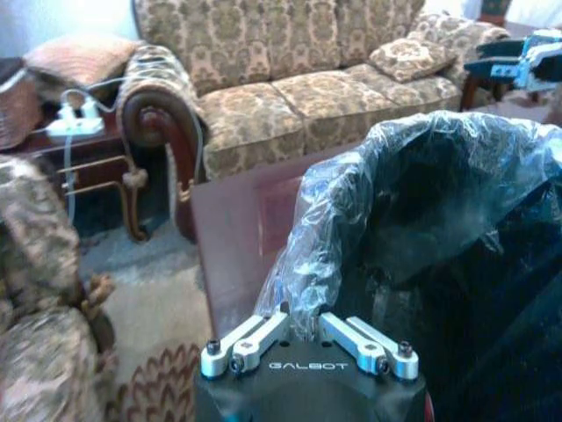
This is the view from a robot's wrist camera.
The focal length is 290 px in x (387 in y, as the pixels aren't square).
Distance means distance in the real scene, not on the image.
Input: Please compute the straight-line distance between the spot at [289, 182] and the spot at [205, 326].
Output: 2.1 feet
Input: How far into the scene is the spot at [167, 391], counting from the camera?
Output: 3.6 feet
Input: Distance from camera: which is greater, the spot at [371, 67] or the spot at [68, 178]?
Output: The spot at [371, 67]
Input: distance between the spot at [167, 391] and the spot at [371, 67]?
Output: 6.4 feet
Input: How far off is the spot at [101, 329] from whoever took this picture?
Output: 3.4 feet
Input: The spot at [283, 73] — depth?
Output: 6.5 feet
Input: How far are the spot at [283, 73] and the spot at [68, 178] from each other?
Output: 4.4 feet
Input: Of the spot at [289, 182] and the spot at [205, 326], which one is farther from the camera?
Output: The spot at [205, 326]
